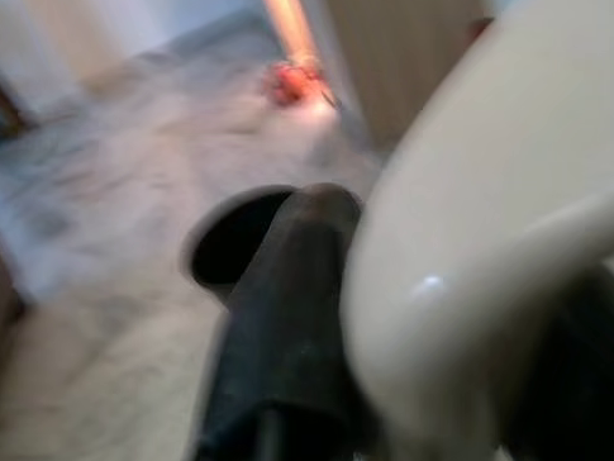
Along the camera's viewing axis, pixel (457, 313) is 6.4cm out.
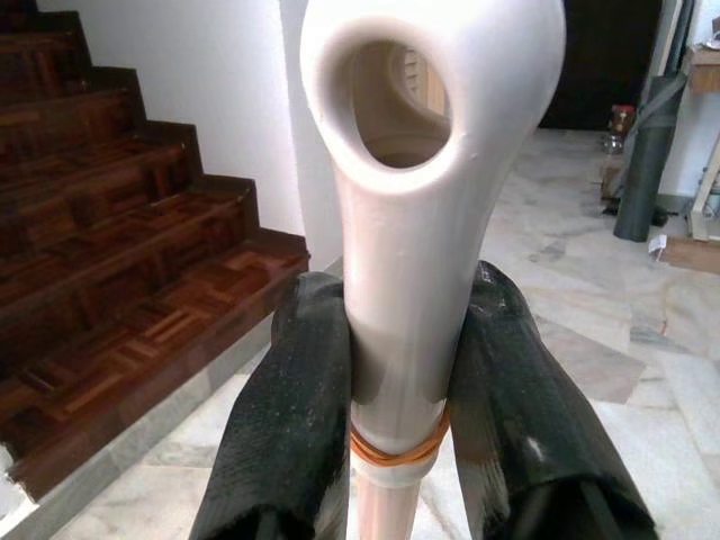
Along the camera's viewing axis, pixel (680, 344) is 123.5cm out.
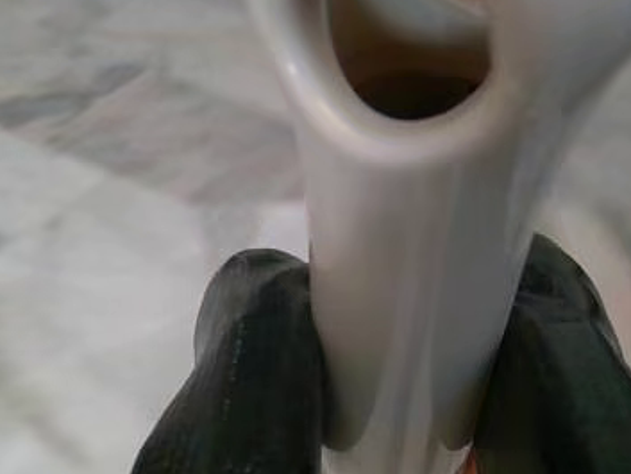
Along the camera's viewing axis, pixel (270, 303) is 7.8cm out.
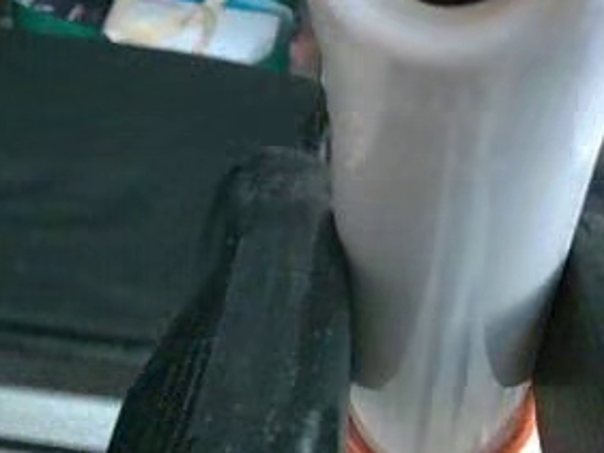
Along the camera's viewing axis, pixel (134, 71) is 82.9cm out.
